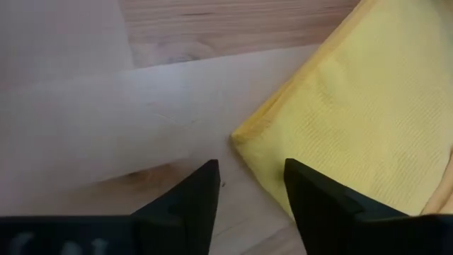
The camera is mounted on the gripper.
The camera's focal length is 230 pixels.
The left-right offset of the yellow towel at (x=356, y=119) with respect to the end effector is 6.1cm to the right.
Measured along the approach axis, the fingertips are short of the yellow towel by 2.5cm.
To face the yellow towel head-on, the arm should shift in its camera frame up.
